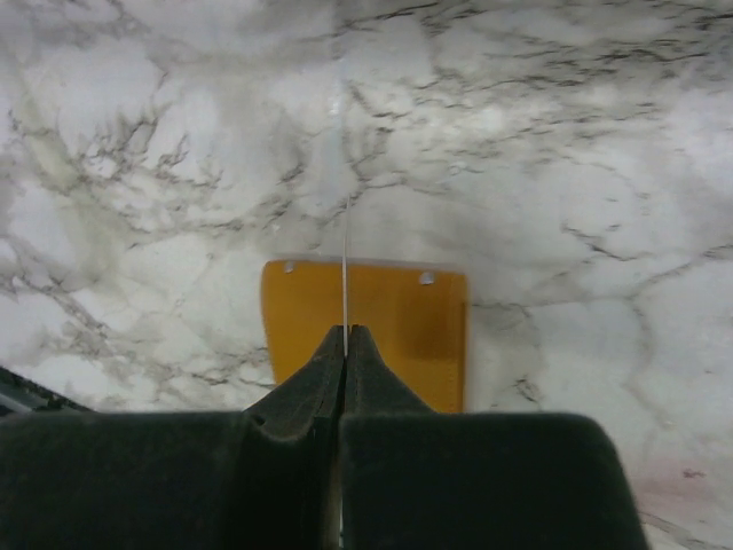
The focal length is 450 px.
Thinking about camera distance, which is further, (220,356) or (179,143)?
(220,356)

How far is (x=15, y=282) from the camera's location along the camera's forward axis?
0.363 metres

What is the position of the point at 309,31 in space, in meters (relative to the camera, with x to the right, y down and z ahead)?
(-0.028, -0.115, 0.208)

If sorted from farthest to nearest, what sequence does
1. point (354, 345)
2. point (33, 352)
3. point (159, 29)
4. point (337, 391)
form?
point (33, 352) > point (159, 29) > point (354, 345) > point (337, 391)

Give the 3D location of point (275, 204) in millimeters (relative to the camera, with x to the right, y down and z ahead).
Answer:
(-50, -38, 237)

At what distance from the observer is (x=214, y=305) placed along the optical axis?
272 mm

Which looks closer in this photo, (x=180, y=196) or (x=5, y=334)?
(x=180, y=196)

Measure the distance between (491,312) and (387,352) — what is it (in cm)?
5.1

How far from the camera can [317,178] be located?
0.223m

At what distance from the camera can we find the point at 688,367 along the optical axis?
171mm

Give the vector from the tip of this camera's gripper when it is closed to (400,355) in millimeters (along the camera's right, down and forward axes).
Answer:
(20, 17, 59)

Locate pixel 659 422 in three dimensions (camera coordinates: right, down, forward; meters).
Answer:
(0.117, 0.059, 0.180)

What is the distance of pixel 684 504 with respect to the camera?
18.2 cm

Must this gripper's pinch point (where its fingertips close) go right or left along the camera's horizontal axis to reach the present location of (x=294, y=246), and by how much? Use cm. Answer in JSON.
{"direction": "left", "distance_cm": 3.3}

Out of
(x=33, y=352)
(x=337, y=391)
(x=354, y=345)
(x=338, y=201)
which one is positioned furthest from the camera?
(x=33, y=352)

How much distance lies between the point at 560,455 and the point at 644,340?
0.568 ft

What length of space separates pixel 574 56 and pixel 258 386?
0.231 m

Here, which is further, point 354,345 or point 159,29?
point 159,29

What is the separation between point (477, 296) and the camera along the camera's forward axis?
7.92 inches

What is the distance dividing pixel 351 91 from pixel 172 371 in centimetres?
21.7

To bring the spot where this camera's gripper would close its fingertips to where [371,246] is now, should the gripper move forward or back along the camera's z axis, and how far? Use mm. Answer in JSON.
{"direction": "forward", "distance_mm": 69}

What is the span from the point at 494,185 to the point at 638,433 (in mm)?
119

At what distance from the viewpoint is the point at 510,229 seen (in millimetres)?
189

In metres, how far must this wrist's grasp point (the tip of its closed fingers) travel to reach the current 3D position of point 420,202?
0.081

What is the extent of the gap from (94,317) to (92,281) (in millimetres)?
29

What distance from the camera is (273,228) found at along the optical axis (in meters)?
0.241

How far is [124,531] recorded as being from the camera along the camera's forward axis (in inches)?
1.14
